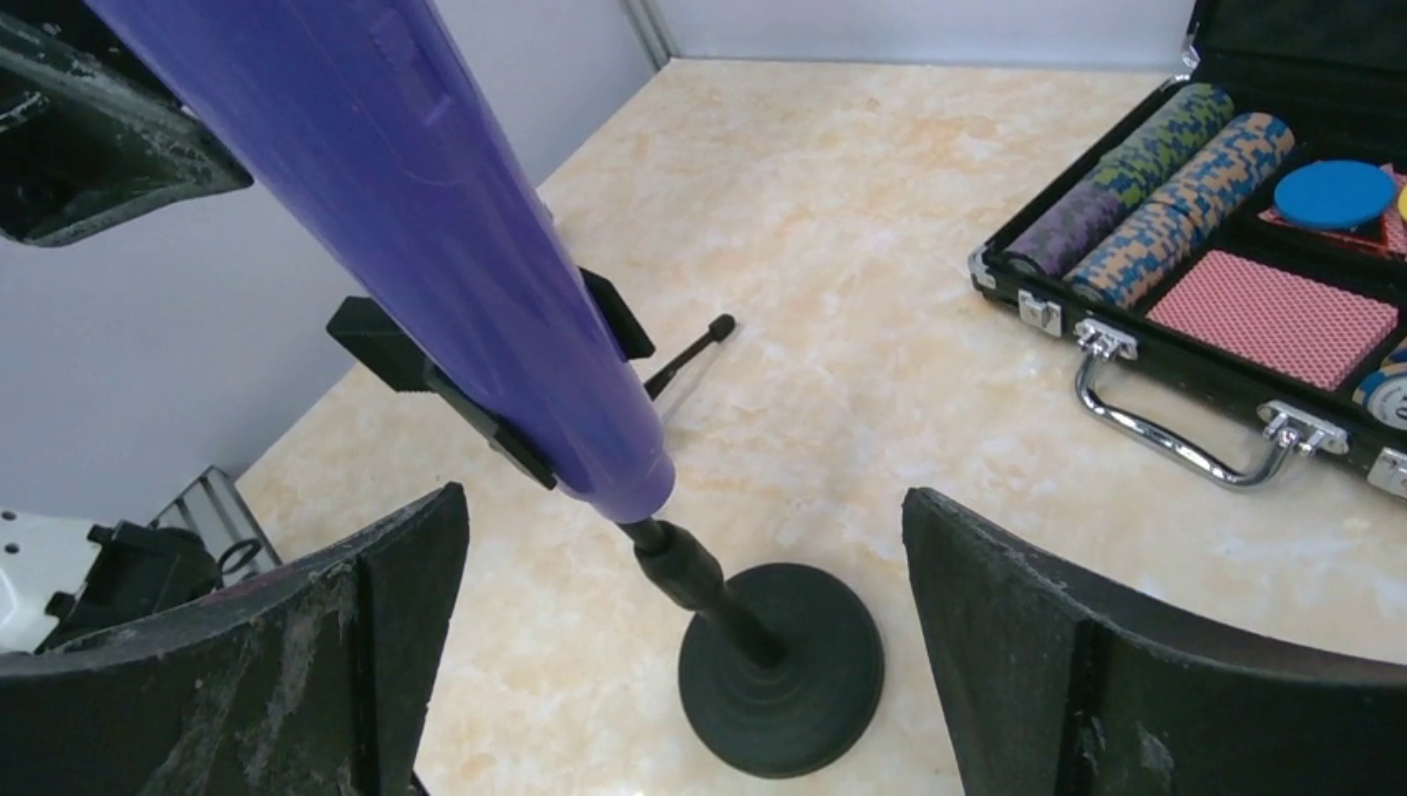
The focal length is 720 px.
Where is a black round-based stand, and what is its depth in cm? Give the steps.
Position in the image: (778, 717)
Edge pixels: (710, 750), (853, 593)
Size in pixels = sqrt((853 - 710)^2 + (750 - 593)^2) = 212 px
True size ≈ 10.8 cm
Distance from the camera = focal length * true size / size in pixels = 720 * 10.8 / 212 = 36.7 cm
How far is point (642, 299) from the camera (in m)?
0.626
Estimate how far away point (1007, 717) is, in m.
0.100
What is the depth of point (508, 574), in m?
0.498
